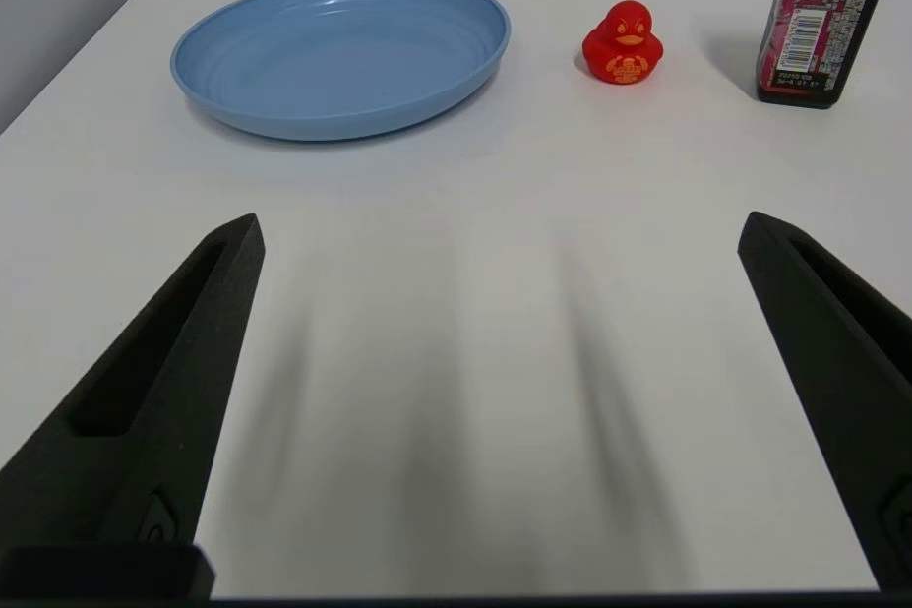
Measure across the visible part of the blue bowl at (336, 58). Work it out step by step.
Actual size ≈ 19.4 cm
Edge pixels: (173, 74), (507, 41)
Apparent size = √((507 - 173)² + (74 - 41)²) = 336 px
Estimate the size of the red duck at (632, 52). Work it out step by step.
Actual size ≈ 3.9 cm
Edge pixels: (600, 23), (651, 70)
Apparent size = √((651 - 600)² + (70 - 23)²) = 69 px
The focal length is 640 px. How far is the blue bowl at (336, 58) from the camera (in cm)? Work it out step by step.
Distance = focal length × actual size / apparent size = 640 × 19.4 / 336 = 37.0 cm
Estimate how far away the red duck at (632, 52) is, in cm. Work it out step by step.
Distance = focal length × actual size / apparent size = 640 × 3.9 / 69 = 36.2 cm
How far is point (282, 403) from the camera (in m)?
0.218
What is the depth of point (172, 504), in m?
0.079
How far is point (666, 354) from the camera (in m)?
0.224
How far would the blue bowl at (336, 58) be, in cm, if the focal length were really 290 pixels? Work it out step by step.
Distance = focal length × actual size / apparent size = 290 × 19.4 / 336 = 16.7 cm
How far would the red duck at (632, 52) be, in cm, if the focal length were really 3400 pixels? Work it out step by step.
Distance = focal length × actual size / apparent size = 3400 × 3.9 / 69 = 192.2 cm
